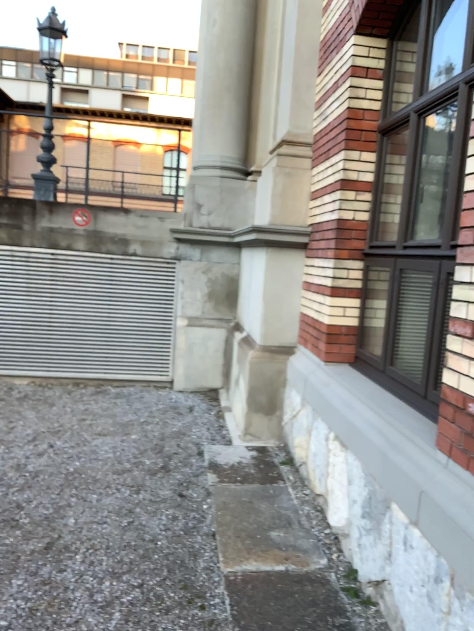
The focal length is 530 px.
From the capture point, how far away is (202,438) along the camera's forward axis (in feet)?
15.5

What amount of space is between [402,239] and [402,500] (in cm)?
216

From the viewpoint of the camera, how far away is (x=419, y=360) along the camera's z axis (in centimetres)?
328

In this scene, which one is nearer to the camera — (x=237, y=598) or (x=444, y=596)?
(x=444, y=596)

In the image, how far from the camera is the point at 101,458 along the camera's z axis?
4.15 m

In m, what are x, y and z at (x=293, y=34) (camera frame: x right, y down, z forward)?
(0.54, -2.56, 4.93)

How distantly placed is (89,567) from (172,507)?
769mm

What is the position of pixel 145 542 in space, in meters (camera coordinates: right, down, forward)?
(-0.51, 1.33, 3.00)

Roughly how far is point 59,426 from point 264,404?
1.87 metres

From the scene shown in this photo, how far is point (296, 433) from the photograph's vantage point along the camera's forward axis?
13.8 ft

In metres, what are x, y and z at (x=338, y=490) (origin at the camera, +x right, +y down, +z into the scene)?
(0.62, 1.11, 3.21)

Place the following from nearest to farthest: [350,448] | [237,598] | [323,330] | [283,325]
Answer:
[237,598] < [350,448] < [323,330] < [283,325]

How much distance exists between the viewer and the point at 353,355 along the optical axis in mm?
3924

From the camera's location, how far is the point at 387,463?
8.21 ft

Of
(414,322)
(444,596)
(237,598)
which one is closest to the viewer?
(444,596)

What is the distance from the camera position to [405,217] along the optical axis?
12.8 ft

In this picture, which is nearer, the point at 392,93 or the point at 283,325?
the point at 392,93

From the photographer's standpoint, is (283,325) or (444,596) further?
(283,325)

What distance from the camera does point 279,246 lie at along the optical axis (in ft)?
15.3

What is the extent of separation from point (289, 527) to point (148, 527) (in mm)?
850

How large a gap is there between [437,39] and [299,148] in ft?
4.41

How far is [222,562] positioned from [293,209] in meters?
2.93

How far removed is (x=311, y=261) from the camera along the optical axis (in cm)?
454
